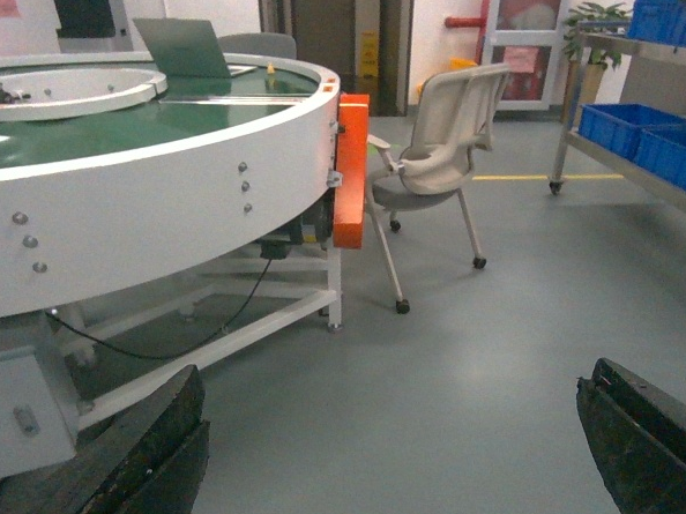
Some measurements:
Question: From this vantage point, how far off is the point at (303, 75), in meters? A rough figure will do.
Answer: Around 1.75 m.

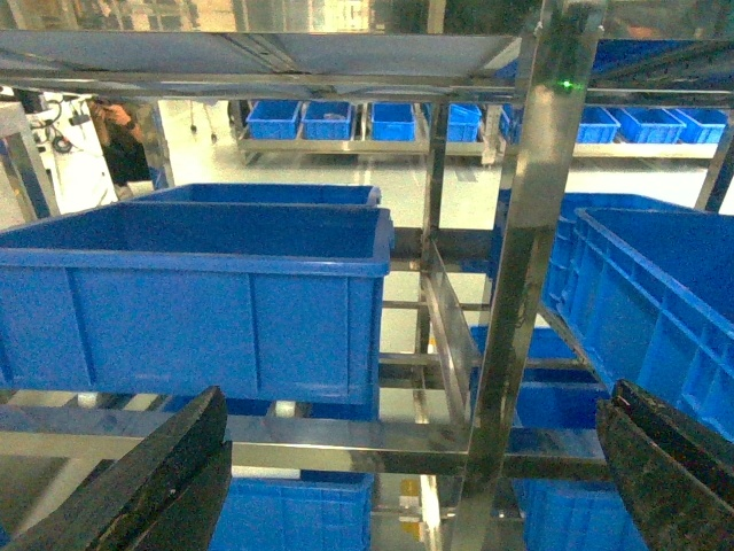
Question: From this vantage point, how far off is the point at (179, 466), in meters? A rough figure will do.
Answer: Around 0.08 m.

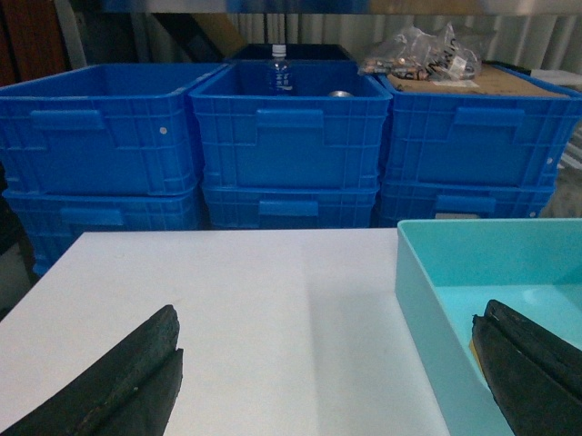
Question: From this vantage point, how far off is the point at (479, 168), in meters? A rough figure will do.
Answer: Around 0.64 m.

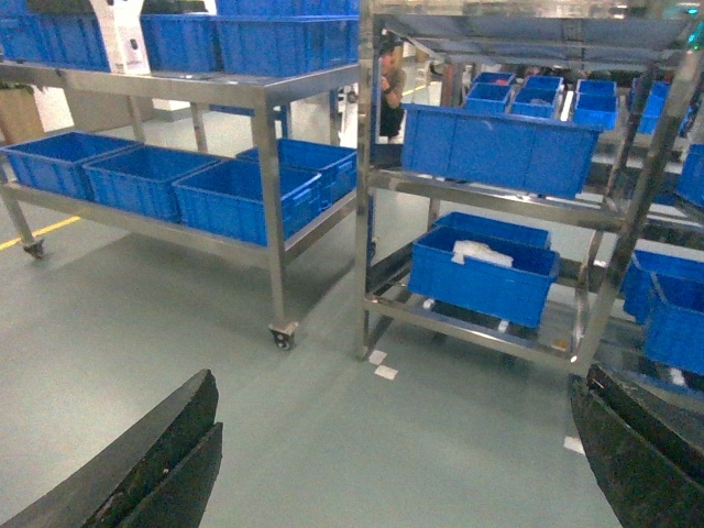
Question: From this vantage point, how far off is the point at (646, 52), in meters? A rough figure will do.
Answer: Around 1.09 m.

